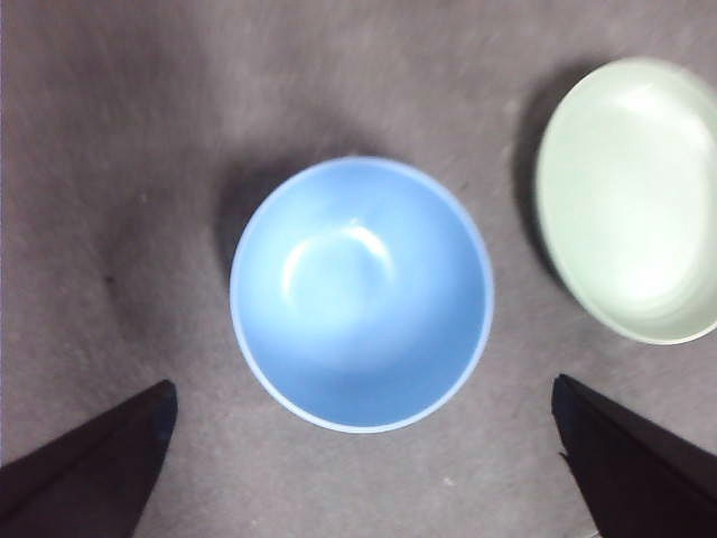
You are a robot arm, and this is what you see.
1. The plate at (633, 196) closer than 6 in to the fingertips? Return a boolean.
False
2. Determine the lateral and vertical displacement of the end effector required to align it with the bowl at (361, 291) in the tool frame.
4 mm to the left, 49 mm down
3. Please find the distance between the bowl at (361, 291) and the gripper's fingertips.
184 mm
